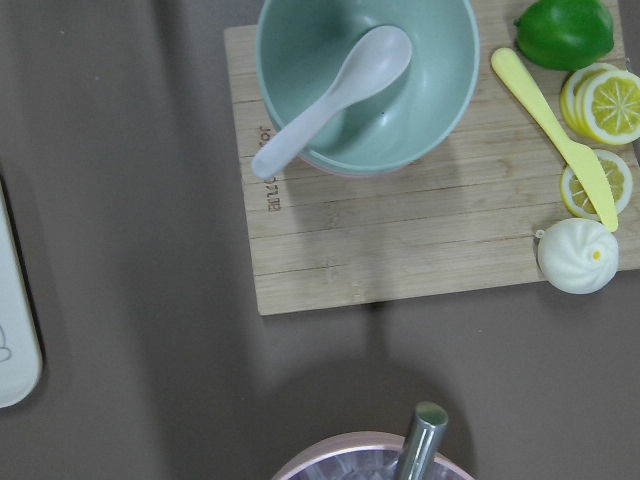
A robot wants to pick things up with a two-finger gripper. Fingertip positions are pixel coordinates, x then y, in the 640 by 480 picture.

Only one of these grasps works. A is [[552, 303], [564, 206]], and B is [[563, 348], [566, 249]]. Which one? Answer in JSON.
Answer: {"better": "A", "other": "finger_hits_object"}

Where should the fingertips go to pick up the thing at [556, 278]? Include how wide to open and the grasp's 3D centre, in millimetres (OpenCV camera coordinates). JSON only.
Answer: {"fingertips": [[566, 305], [572, 206]], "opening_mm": 80, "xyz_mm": [201, 14, 374]}

